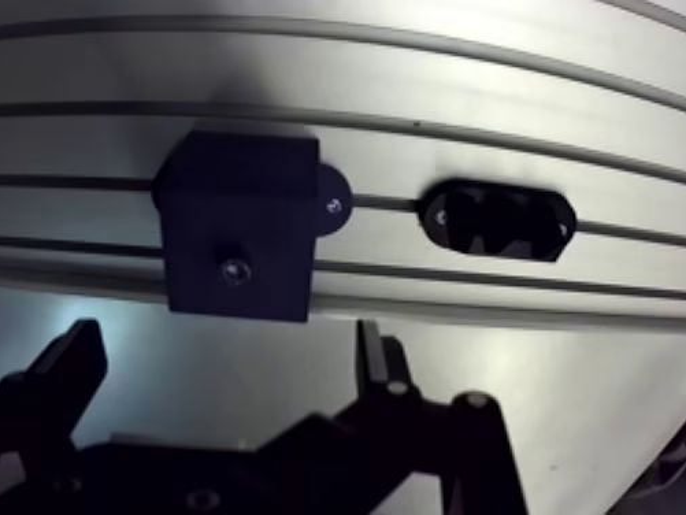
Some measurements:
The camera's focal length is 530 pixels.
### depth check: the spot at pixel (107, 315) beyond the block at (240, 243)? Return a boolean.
True

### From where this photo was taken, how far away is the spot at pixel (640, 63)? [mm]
Somewhere near 260 mm.

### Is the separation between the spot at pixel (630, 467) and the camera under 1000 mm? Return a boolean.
True

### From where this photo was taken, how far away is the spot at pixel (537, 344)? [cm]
About 37 cm from the camera.

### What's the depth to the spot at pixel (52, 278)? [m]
I'd say 0.33 m.

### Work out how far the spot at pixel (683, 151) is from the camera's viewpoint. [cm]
Its depth is about 29 cm.

